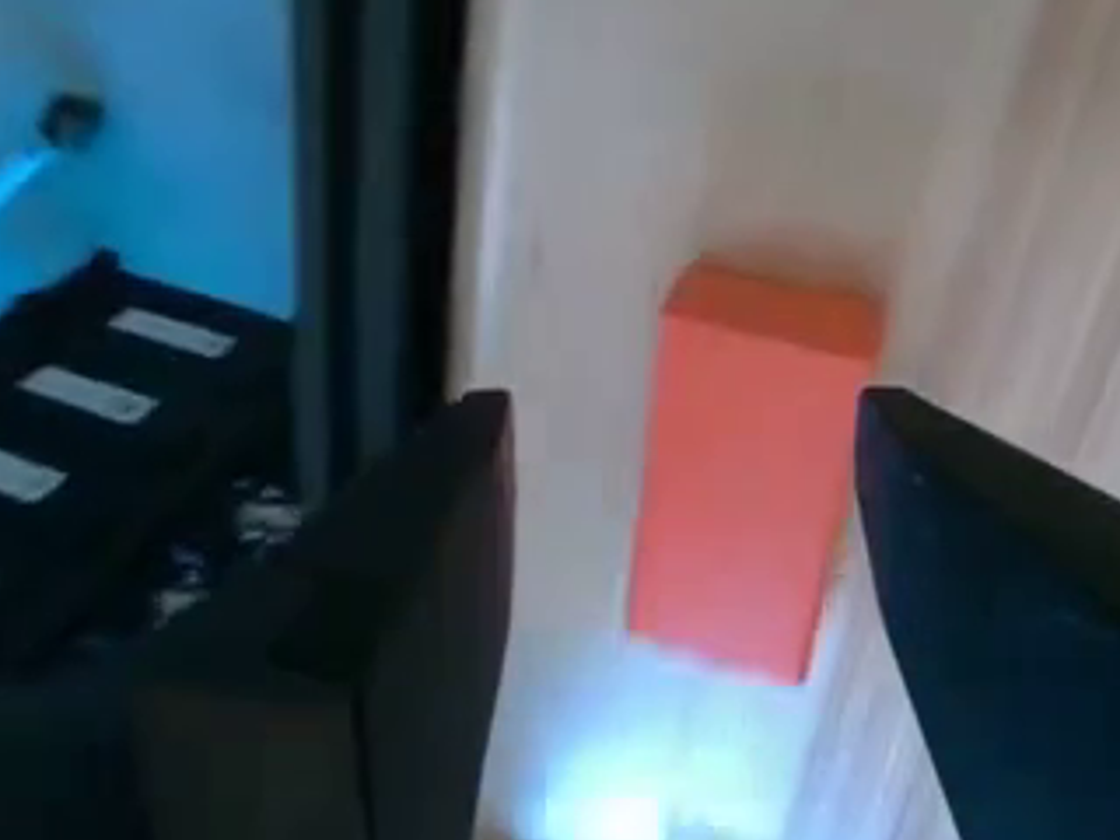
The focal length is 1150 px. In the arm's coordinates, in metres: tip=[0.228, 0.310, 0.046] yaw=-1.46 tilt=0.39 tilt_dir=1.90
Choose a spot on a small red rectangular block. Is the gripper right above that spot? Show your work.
Small red rectangular block: pixel (768, 344)
Spot straight below the gripper: (821, 237)
Gap right in the image ≈ -0.003 m
Gap up in the image ≈ -0.012 m
Image right, in the arm's axes = (cos(yaw), sin(yaw)) = (cos(-1.46), sin(-1.46)) = (0.111, -0.994)
Image up, in the arm's axes = (-sin(yaw), cos(yaw)) = (0.994, 0.111)
Move = gap right · image right + gap up · image up = -0.003 · (0.111, -0.994) + (-0.012) · (0.994, 0.111) = (-0.012, 0.002) m
New position = tip + move = (0.228, 0.310) + (-0.012, 0.002) = (0.216, 0.312) m
Distance to move = √((-0.012)² + 0.002²) = 0.012 m
Lined up (within 0.02 m)? 0.012 < 0.02, so yes
